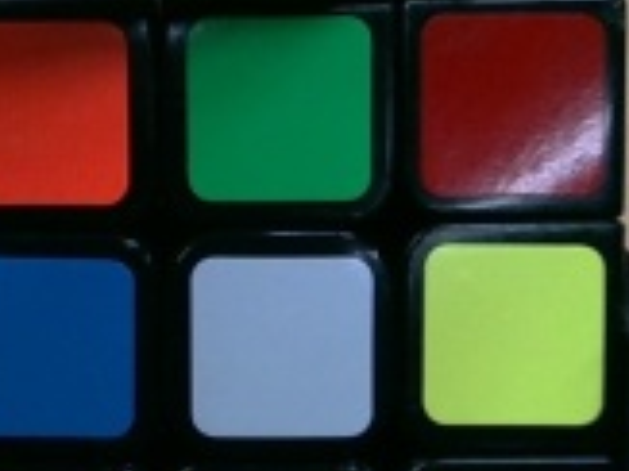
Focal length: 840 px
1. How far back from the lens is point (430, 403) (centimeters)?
7.8 cm or so.
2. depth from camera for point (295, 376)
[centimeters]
Around 7.5 cm.
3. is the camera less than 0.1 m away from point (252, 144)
yes
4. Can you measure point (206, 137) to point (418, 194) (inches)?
About 0.8 in.
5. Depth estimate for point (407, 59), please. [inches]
I'd estimate 3.0 in.
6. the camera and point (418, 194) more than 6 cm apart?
yes
